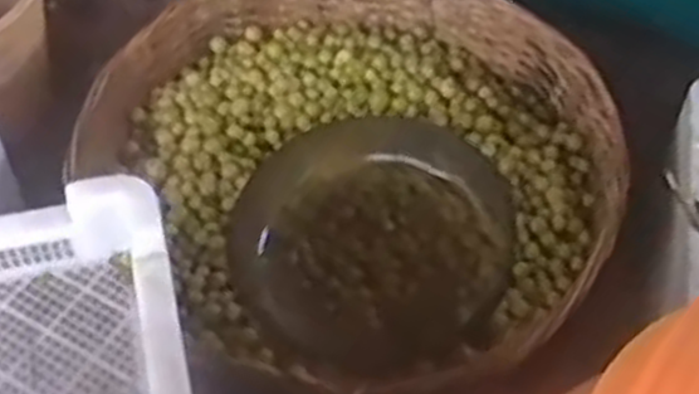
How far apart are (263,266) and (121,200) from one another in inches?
8.68

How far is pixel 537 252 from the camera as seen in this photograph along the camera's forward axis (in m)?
0.887

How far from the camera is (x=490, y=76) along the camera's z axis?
108.8 cm

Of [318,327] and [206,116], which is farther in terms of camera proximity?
[206,116]

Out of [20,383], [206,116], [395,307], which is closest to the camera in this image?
[20,383]

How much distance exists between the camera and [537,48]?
1.037 meters

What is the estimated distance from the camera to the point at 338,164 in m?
0.939

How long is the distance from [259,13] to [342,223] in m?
0.305

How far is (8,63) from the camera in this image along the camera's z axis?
1.102 meters

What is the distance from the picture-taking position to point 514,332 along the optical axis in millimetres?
842

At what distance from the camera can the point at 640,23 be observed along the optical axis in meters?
1.186

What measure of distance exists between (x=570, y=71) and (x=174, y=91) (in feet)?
1.335

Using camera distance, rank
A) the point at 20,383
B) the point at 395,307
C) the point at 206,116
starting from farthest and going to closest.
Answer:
1. the point at 206,116
2. the point at 395,307
3. the point at 20,383

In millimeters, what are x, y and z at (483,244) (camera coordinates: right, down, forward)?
(120, 43, 902)

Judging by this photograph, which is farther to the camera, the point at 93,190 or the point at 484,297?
the point at 484,297

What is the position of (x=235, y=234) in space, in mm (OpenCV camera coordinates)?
(-103, 34, 909)

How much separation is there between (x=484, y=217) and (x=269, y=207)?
197 millimetres

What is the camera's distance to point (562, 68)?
1031 millimetres

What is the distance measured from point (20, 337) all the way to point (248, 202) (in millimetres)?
283

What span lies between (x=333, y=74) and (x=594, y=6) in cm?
35.8

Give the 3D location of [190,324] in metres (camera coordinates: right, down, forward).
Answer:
(-0.140, 0.112, 0.883)

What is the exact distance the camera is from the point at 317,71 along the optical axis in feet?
3.437
